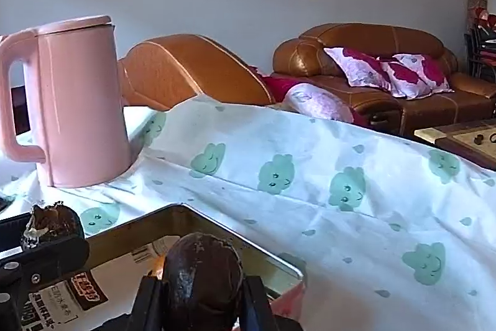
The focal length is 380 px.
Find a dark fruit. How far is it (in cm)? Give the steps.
Position in the image: (201, 275)
Endpoints: (165, 293), (238, 293)
Apparent size = 238 − 165 = 73 px
Actual size ≈ 2.2 cm
Distance from the camera = focal length × actual size ÷ apparent size = 380 × 2.2 ÷ 73 = 11.5 cm
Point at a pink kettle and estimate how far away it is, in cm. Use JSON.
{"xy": [69, 59], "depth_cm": 42.2}
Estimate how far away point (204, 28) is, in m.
2.46
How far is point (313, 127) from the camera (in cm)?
47.6
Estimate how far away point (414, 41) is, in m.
2.80
